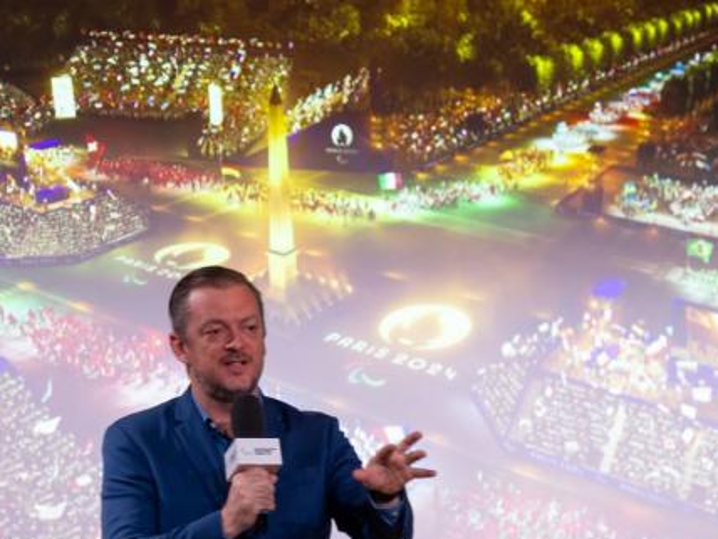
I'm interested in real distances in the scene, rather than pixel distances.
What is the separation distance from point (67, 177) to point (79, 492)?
10.5 ft

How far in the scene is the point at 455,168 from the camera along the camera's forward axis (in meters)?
9.33

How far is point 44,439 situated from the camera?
311 inches

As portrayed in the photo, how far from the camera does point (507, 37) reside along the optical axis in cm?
956

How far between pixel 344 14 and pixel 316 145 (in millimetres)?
1446

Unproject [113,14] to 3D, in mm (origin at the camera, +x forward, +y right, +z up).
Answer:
(8635, -2407, 2500)

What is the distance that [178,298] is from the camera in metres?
1.87

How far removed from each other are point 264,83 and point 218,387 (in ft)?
25.0

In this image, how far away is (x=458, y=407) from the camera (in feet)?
25.7

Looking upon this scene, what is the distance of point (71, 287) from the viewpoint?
8410 mm

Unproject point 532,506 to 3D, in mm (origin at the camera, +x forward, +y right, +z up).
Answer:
(7513, 1460, -1984)

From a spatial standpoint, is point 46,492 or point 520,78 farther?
point 520,78

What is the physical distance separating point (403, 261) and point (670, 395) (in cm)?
270

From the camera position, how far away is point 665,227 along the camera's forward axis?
8402 mm

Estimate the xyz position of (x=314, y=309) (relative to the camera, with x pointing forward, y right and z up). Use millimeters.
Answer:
(8235, -411, -370)

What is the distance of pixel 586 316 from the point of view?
8110mm

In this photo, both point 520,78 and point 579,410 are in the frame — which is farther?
point 520,78

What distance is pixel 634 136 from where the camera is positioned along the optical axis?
892 cm

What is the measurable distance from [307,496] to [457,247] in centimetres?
686

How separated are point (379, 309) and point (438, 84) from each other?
2924 millimetres
